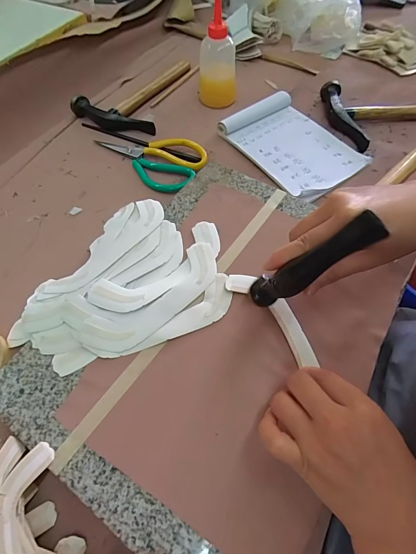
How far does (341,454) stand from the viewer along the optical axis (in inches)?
8.09

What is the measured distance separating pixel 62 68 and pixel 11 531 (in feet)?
2.051

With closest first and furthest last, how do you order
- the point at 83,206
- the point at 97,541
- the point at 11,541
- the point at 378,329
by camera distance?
the point at 11,541 < the point at 97,541 < the point at 378,329 < the point at 83,206

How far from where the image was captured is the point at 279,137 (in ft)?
1.625

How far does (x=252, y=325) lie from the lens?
1.043 ft

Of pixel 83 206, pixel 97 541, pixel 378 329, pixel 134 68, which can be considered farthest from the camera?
pixel 134 68

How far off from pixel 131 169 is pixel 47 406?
1.128ft

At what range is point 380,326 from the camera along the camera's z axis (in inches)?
12.42

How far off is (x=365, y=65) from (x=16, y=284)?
74.2 cm

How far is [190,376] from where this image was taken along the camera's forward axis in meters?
0.296

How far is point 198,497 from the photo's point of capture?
24.8 centimetres

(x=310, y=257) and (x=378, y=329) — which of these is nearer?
(x=310, y=257)

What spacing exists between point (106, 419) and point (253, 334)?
0.521ft

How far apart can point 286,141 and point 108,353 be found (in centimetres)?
41.2

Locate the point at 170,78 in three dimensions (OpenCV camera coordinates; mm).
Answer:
(-72, -380, 588)

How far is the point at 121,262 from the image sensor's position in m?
0.338

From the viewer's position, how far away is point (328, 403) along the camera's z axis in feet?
0.737

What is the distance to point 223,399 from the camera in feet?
0.937

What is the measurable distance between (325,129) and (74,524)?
0.599 metres

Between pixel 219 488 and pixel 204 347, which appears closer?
pixel 219 488

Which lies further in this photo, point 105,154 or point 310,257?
point 105,154

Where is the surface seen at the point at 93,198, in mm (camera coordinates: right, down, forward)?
(-167, -115, 450)

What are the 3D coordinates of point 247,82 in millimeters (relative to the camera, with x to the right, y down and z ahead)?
(78, -385, 608)
